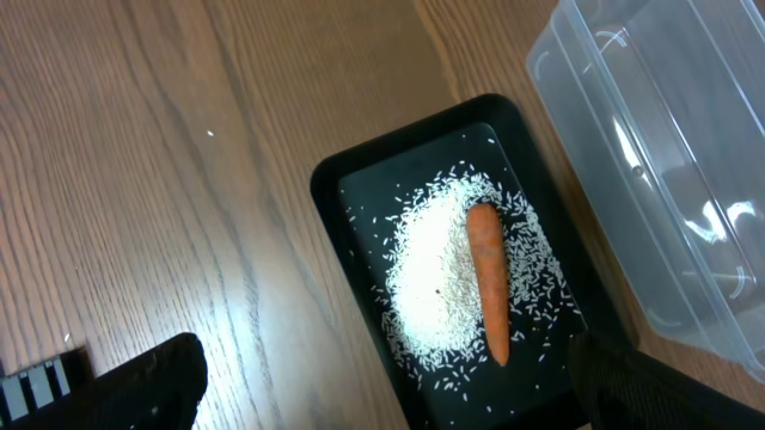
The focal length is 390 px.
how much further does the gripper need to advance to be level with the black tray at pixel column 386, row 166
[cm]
26.7cm.

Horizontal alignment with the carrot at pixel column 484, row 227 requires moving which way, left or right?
Right.

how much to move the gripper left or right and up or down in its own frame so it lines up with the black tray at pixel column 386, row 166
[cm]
Right 0.1cm, down 4.3cm.

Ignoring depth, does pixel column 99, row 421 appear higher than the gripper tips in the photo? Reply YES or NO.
NO.

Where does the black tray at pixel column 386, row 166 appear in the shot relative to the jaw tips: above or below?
Above.

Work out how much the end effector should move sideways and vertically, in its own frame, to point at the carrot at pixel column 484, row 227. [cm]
Right 8.3cm, down 8.0cm.

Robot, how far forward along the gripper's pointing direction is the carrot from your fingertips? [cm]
21.8cm.

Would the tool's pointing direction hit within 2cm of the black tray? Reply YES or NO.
NO.

